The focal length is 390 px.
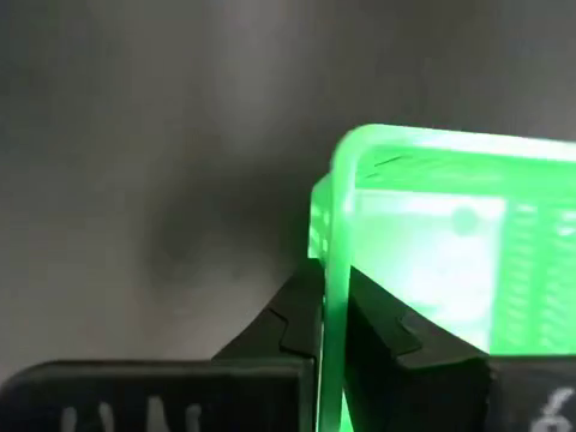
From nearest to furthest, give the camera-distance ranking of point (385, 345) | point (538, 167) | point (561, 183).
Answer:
point (385, 345) → point (538, 167) → point (561, 183)

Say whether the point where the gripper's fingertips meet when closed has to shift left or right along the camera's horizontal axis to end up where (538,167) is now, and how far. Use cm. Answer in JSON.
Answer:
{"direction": "right", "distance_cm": 5.1}

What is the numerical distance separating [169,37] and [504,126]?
14.9 cm

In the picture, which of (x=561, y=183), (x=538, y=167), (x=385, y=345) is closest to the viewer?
(x=385, y=345)

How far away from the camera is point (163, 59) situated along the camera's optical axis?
0.160m

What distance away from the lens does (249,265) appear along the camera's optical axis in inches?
6.63

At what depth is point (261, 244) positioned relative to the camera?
6.62 inches

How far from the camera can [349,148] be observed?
0.080 metres

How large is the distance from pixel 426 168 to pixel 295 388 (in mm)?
90

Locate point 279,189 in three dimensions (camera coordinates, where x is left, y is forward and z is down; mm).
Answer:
(4, 167, -11)

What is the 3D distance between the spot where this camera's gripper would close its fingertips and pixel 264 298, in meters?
0.067

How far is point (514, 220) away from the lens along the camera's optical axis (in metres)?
0.176

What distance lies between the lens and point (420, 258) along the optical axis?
0.570ft

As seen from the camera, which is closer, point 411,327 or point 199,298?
point 411,327

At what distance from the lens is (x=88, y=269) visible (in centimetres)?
16.3

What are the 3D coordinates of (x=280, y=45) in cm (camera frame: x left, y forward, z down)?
(0.3, 16.3, -7.1)

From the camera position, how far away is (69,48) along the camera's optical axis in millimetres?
157

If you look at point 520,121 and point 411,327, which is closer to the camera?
point 411,327

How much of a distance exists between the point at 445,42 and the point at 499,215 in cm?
8.1

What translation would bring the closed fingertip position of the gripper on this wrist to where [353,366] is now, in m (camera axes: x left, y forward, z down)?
(-0.001, -0.028, 0.013)

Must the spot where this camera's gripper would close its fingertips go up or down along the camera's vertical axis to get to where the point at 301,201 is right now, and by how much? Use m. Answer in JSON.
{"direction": "up", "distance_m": 0.025}

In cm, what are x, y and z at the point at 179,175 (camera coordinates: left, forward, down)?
(4.5, 16.4, -1.7)

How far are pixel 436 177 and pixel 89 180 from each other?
0.134 meters

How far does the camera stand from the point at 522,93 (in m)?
0.172

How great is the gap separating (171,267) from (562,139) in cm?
18.4

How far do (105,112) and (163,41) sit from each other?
37 mm

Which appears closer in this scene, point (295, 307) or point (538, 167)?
point (295, 307)
